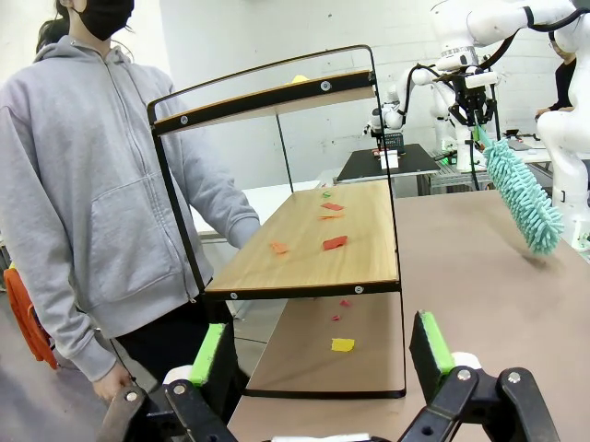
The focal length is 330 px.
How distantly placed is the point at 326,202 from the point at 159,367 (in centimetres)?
49.4

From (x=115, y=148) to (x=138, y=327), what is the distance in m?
0.326

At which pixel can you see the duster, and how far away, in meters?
(521, 197), 0.536 meters

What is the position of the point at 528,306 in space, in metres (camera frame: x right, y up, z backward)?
(0.360, -0.124, -0.420)

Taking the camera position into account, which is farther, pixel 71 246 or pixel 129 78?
pixel 129 78

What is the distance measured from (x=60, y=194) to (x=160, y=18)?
1733 millimetres

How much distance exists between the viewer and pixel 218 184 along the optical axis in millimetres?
664

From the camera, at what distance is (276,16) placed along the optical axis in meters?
3.050

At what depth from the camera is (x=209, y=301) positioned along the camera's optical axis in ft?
1.127

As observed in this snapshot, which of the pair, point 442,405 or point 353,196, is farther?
point 353,196

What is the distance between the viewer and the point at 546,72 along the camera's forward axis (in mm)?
2563

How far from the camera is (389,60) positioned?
300.0cm

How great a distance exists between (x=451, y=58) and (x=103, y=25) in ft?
2.432

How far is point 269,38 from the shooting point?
3.141 meters

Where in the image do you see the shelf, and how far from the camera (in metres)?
(304, 267), 0.347 metres

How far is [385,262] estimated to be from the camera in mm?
321

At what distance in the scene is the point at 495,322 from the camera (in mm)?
411

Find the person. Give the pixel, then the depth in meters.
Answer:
(84, 184), 0.460 meters

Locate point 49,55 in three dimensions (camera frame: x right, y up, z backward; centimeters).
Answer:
(-44.3, 30.7, -42.2)

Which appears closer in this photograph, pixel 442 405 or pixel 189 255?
pixel 442 405
